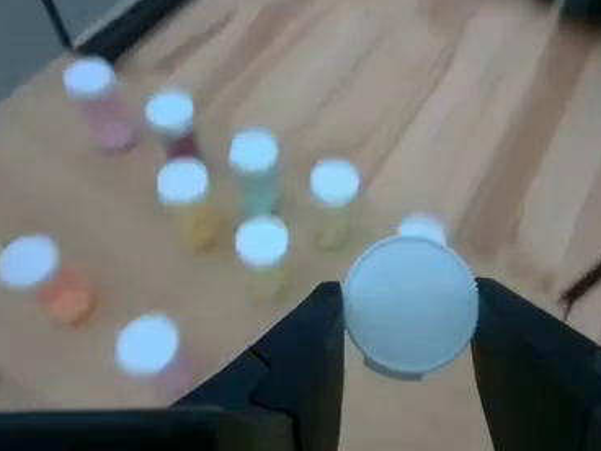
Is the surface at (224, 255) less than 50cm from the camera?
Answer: Yes.
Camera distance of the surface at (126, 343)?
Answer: Its depth is about 24.4cm.
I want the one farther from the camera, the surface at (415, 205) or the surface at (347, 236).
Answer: The surface at (415, 205), it's more distant.
